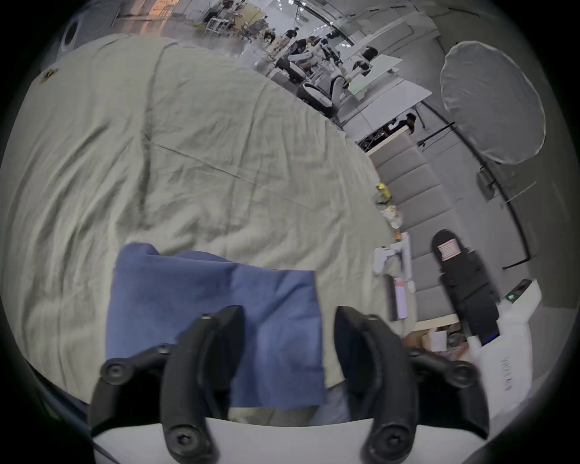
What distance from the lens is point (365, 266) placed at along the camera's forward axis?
0.44m

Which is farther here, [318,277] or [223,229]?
[318,277]

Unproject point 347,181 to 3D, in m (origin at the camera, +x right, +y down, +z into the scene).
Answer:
(0.209, -0.187, 0.589)

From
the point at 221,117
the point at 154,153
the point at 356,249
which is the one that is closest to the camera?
the point at 154,153

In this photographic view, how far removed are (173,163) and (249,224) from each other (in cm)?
15.5

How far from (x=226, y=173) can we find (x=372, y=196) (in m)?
0.65

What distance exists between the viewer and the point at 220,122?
0.983ft

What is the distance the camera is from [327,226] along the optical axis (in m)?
0.39

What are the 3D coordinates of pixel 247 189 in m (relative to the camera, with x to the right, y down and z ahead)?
(-0.073, -0.075, 0.283)

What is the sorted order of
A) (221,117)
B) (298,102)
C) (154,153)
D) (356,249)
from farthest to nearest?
(298,102), (356,249), (221,117), (154,153)

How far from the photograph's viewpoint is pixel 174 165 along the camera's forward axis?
0.674 feet

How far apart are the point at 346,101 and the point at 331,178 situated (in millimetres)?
4058

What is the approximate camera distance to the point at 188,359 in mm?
49

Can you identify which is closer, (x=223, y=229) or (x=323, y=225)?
(x=223, y=229)

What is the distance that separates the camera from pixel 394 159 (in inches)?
35.46

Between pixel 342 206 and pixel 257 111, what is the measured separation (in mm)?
374

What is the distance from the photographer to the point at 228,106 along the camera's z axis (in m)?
0.34

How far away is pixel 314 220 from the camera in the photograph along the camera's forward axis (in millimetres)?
369

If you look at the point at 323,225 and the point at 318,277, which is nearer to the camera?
the point at 318,277

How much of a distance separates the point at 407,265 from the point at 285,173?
0.65 m

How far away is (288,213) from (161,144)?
10.09 inches

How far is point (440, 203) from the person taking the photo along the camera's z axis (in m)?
0.64

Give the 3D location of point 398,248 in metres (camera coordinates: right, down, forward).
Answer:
(0.463, 0.065, 0.640)
